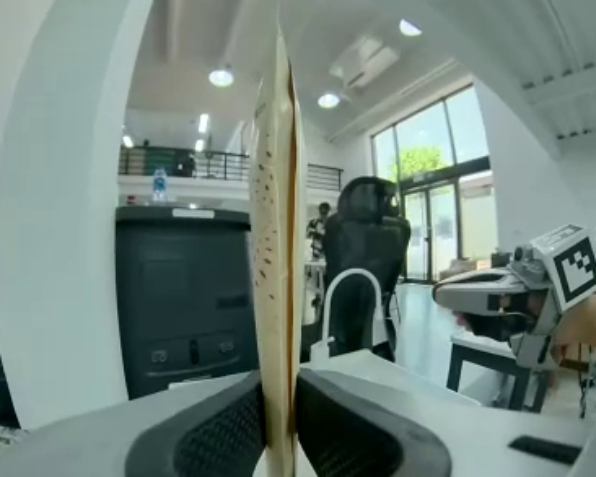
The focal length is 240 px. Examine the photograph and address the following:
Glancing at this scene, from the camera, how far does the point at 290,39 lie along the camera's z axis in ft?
13.781

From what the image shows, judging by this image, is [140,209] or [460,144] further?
[460,144]

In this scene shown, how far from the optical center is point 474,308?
25.1 cm

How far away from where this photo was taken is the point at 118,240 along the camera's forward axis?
0.626m

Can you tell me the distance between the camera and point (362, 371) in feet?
2.456

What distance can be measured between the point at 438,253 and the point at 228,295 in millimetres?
5734

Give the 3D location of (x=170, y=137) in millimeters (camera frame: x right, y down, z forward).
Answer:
(-3156, -2587, 5458)

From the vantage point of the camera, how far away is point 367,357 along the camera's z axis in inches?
33.30

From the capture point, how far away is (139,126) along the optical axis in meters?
4.918

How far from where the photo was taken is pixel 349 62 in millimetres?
4785

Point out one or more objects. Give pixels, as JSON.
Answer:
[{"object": "packet", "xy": [276, 222]}]

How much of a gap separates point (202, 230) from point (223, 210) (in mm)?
98

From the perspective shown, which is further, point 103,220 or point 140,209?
point 140,209

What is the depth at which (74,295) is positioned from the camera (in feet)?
1.144

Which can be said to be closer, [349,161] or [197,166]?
[197,166]

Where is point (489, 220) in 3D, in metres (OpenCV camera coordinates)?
(3.798, -0.379, 4.312)

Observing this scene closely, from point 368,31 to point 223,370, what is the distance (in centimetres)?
563.5

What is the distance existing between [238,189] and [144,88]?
3.316 meters
